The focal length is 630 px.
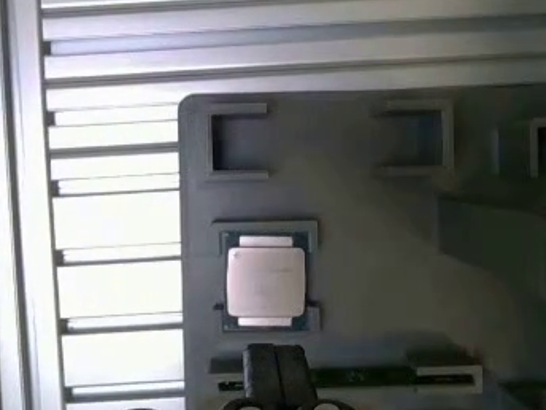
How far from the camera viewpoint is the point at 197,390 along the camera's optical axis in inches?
13.66

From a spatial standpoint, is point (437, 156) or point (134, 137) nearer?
point (437, 156)

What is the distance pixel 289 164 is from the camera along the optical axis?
0.345m

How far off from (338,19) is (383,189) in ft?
0.320

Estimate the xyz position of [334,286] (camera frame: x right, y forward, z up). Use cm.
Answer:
(3.3, 35.0, -4.5)

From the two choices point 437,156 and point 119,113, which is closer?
point 437,156

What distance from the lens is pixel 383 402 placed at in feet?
1.118

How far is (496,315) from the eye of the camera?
0.360m

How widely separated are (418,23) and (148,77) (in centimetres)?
15.4

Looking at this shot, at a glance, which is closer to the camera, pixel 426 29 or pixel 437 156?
pixel 437 156

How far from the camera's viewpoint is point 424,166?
315 millimetres

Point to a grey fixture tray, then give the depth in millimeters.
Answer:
(388, 261), 352 millimeters

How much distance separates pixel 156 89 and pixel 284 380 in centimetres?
24.7

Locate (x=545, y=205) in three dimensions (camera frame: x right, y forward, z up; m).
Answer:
(0.151, 0.357, 0.000)

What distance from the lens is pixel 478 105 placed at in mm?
350

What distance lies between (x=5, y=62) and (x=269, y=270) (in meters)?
0.186

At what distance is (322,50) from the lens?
0.347 m

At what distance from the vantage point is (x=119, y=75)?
0.341m
